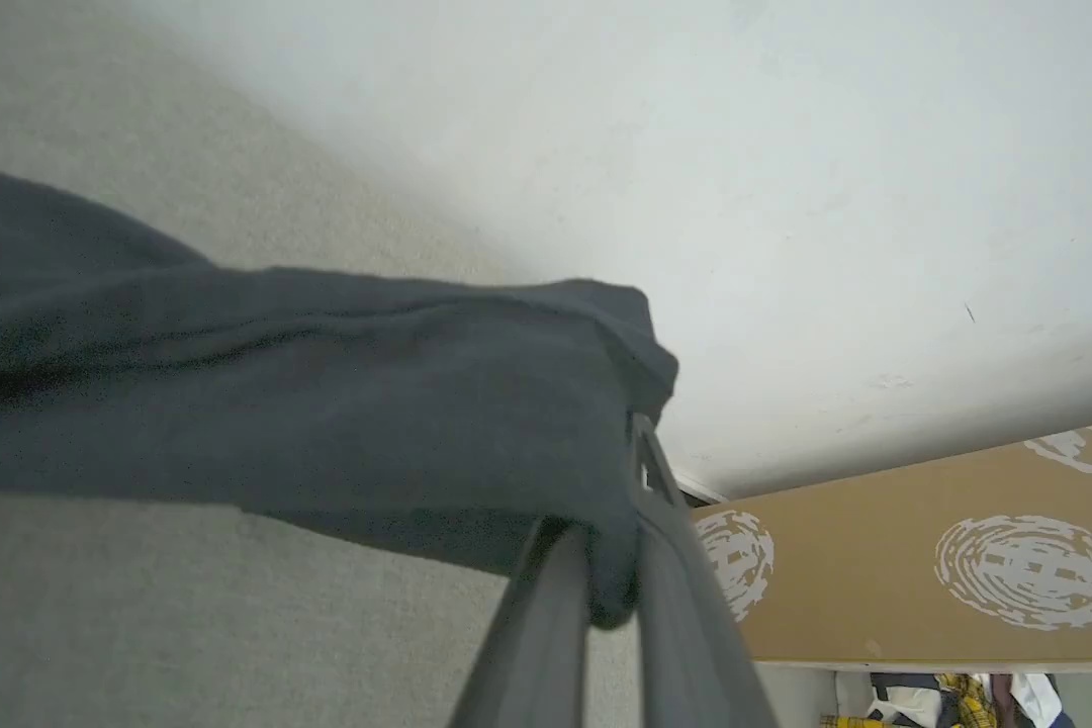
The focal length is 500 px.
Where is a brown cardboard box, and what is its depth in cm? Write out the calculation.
Pixel: (1055, 552)
Edges: (978, 452), (1025, 668)
Span in the image = √((1025 − 978)² + (668 − 452)²) = 221 px
True span ≈ 24.2 cm
Depth = focal length × true span / span in the image = 500 × 24.2 / 221 = 54.8 cm
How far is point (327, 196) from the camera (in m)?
0.290
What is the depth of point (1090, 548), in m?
0.511
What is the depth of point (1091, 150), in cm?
33.7
